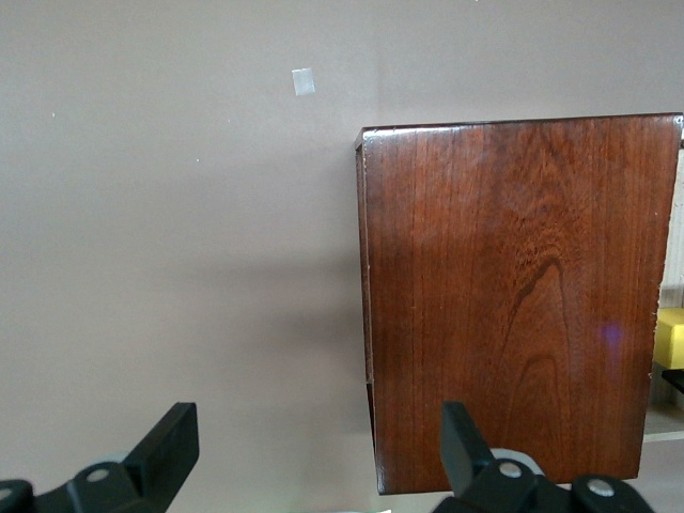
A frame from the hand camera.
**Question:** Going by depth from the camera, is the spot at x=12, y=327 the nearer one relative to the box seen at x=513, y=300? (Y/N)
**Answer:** N

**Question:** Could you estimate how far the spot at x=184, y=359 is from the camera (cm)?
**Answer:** About 58.7 cm

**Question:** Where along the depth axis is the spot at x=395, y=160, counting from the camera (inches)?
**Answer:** About 13.0 in

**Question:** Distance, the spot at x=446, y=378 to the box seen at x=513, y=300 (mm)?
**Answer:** About 91 mm

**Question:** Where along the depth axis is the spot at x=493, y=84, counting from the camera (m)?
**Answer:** About 0.515 m

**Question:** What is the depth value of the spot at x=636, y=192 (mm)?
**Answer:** About 339 mm

